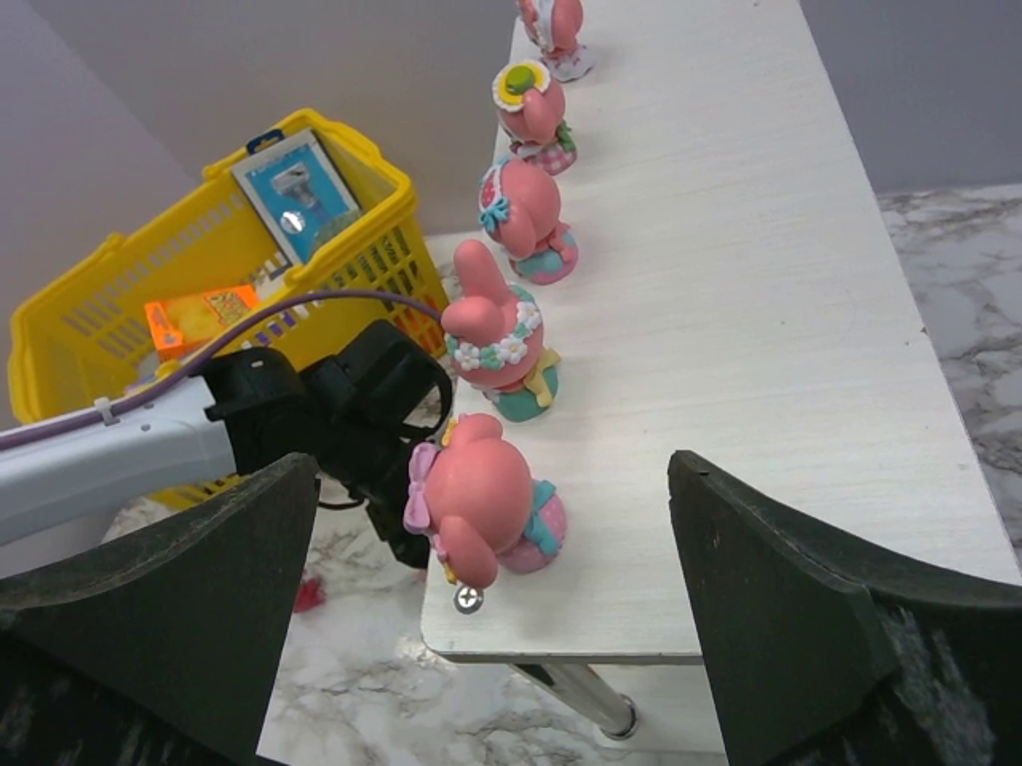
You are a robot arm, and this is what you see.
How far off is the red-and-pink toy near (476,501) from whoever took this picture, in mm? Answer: ~199 mm
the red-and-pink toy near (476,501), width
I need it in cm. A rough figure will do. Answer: ~4 cm
